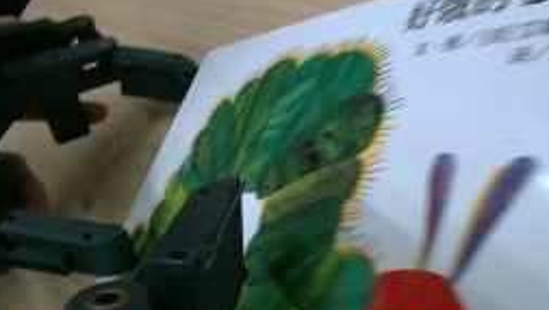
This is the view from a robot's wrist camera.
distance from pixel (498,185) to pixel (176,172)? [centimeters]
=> Approximately 13.9 cm.
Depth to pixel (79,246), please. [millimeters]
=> Depth: 156 mm.
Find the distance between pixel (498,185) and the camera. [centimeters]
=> Depth: 7.6 cm.
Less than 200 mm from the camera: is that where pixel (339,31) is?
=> Yes
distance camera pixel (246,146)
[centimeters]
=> Roughly 16.5 cm.
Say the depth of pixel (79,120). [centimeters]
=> 24.9 cm from the camera.
